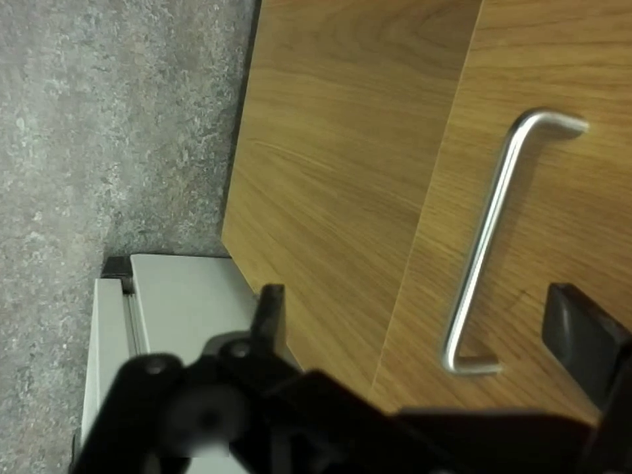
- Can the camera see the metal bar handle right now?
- Yes.
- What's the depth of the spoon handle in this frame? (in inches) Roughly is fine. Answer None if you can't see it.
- None
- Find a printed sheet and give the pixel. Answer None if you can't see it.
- None
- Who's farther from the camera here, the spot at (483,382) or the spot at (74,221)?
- The spot at (74,221).
